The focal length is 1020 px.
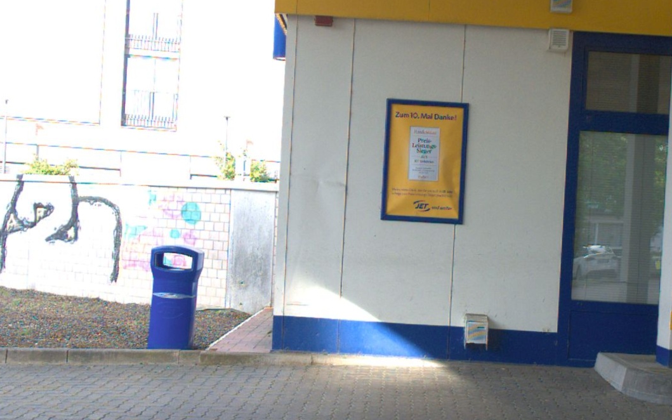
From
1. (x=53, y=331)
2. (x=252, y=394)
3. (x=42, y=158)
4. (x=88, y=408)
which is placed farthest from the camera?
(x=42, y=158)

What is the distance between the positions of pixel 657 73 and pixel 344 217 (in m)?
3.13

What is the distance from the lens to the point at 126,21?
39.8 m

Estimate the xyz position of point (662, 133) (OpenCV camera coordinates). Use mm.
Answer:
(2957, -662, 9184)

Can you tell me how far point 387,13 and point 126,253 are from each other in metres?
7.64

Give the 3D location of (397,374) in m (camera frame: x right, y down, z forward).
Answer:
(0.53, 1.35, 8.78)

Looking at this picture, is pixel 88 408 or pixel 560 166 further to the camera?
pixel 560 166

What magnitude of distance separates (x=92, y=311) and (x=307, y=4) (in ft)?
20.7

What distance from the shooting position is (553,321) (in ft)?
30.0

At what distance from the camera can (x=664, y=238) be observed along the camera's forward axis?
30.1ft

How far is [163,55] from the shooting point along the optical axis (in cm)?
4009

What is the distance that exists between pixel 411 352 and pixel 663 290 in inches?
92.8

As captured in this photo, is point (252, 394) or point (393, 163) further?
point (393, 163)

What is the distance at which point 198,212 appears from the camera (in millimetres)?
14619

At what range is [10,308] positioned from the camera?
13.2 meters

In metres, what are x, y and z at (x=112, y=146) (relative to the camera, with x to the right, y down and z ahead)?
(-8.48, -2.29, 39.54)

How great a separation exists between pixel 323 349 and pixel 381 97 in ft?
7.33

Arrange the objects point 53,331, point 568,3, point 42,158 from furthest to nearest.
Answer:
point 42,158 → point 53,331 → point 568,3

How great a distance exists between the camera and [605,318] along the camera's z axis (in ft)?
30.1

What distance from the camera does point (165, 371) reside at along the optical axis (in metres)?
8.92

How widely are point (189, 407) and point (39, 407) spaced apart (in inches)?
43.1

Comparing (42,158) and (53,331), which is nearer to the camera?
(53,331)

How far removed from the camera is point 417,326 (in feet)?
30.3
